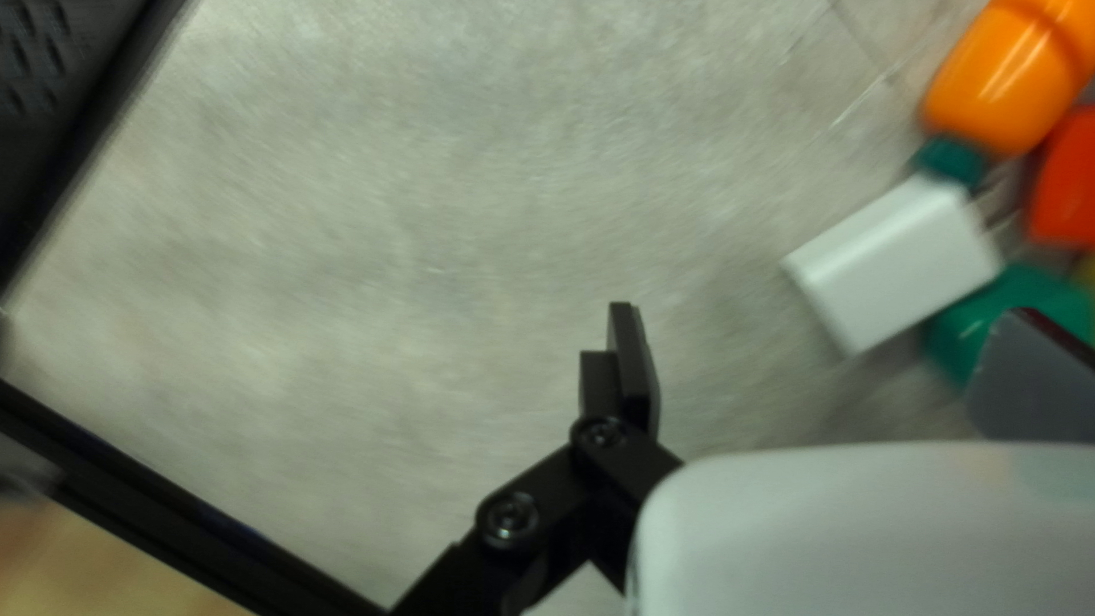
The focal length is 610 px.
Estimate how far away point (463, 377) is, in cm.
24.1
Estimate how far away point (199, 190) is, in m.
0.210
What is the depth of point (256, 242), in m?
0.218
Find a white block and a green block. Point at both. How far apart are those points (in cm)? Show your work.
White block: at (895, 264), depth ≈ 19.6 cm
Green block: at (1024, 287), depth ≈ 20.4 cm
Gap across the image ≈ 4.8 cm
Depth gap = 20.4 - 19.6 = 0.8 cm
Straight-line distance = √(gap across the image² + depth gap²) = √(4.8² + 0.8²) = 4.9 cm
